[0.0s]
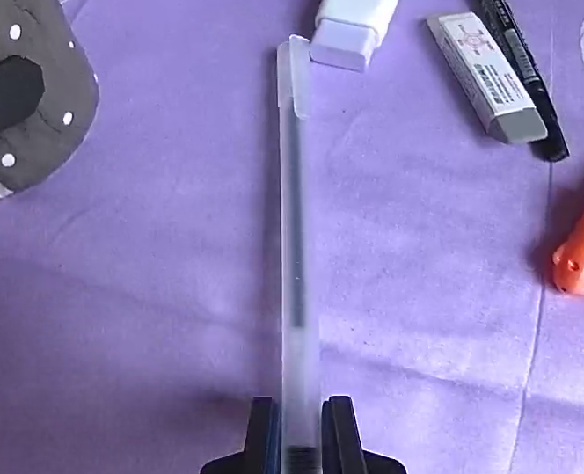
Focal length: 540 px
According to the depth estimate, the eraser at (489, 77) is 16.2 centimeters from the camera.
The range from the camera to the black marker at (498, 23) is 17.7 centimeters.
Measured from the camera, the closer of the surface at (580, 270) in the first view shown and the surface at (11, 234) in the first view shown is the surface at (580, 270) in the first view shown.
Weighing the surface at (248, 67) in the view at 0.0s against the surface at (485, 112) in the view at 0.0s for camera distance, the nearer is the surface at (485, 112) in the view at 0.0s.
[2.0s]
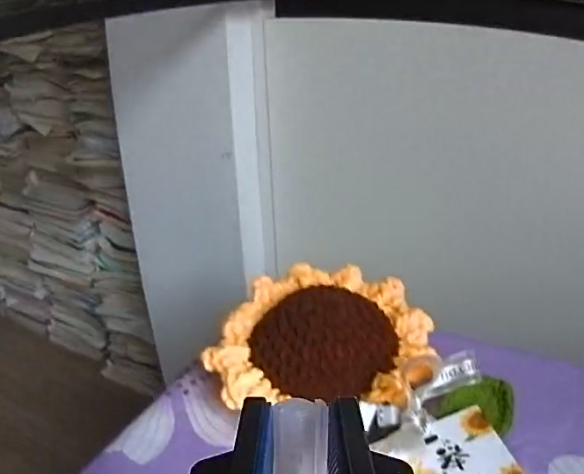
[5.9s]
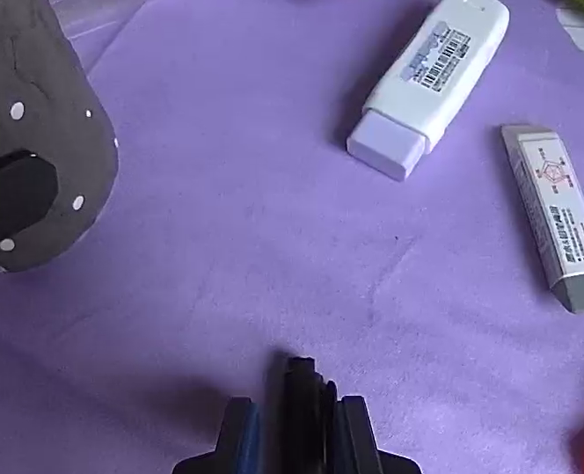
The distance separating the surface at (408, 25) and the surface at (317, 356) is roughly 12.5 centimeters.
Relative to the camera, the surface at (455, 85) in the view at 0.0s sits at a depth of 17.5 centimeters.
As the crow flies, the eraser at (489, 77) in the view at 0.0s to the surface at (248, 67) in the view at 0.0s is 8.3 centimeters.
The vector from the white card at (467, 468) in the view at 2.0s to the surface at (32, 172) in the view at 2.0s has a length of 115.5 centimeters.
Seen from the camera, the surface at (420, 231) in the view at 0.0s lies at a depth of 15.3 centimeters.
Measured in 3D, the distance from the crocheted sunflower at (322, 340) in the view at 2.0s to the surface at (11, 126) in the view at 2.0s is 104.0 centimeters.
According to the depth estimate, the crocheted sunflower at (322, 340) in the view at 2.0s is 44.4 centimeters from the camera.
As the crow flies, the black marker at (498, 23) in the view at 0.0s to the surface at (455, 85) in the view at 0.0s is 3.2 centimeters.
